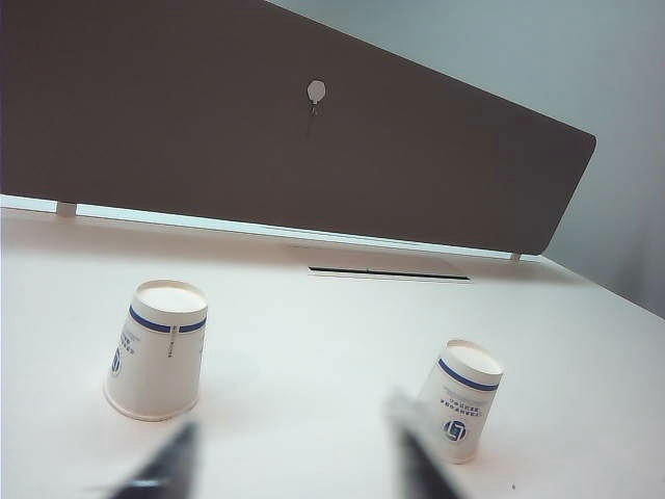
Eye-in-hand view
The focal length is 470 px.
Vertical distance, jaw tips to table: 198 millimetres
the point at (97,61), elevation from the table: 206 millimetres
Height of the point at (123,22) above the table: 258 millimetres
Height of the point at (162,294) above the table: 85 millimetres
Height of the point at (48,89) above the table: 160 millimetres
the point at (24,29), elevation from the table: 219 millimetres
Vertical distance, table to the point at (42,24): 230 millimetres
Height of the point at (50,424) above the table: 0 millimetres
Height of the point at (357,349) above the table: 0 millimetres
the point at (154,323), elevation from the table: 76 millimetres
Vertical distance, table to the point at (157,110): 165 millimetres
